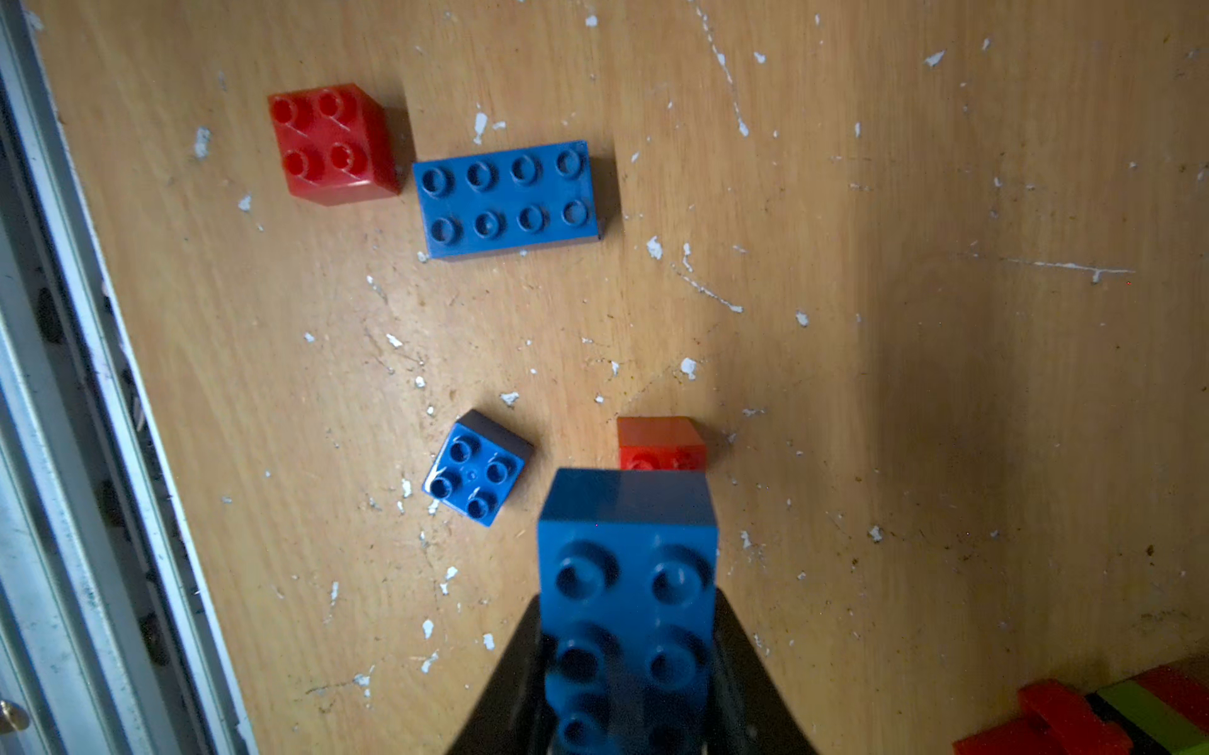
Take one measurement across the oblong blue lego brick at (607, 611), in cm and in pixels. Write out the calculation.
Real span ~ 3.1 cm
Edges: (540, 611), (714, 611)
Span in the image = 714 - 540 = 174 px
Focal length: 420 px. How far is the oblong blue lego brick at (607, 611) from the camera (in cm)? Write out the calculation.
Distance = focal length * real span / span in the image = 420 * 3.1 / 174 = 7.5 cm
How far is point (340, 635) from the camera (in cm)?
20.2
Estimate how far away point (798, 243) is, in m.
0.177
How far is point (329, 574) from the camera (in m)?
0.197
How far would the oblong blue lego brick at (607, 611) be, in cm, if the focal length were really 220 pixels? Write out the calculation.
Distance = focal length * real span / span in the image = 220 * 3.1 / 174 = 3.9 cm
